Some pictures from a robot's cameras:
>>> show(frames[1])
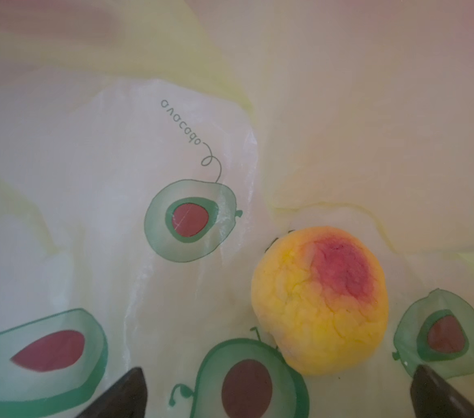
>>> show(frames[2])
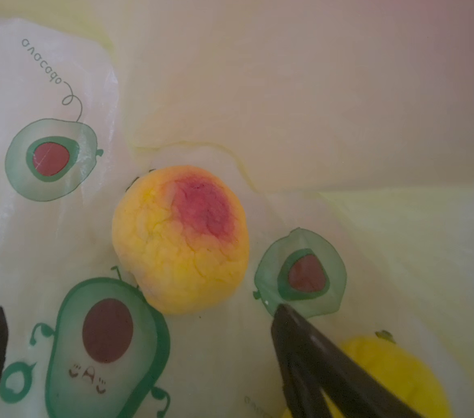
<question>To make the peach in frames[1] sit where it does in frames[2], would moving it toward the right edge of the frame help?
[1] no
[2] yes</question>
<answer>1</answer>
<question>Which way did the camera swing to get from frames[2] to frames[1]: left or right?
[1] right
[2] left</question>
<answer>2</answer>
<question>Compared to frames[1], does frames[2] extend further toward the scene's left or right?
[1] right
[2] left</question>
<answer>1</answer>
